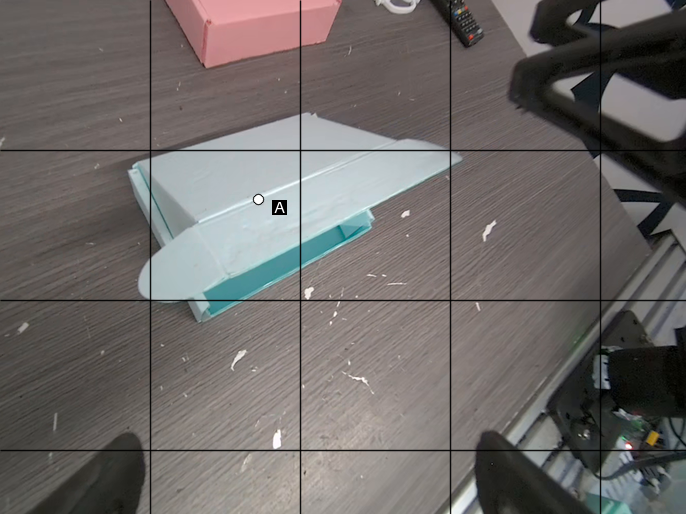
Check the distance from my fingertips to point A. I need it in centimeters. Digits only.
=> 11.1
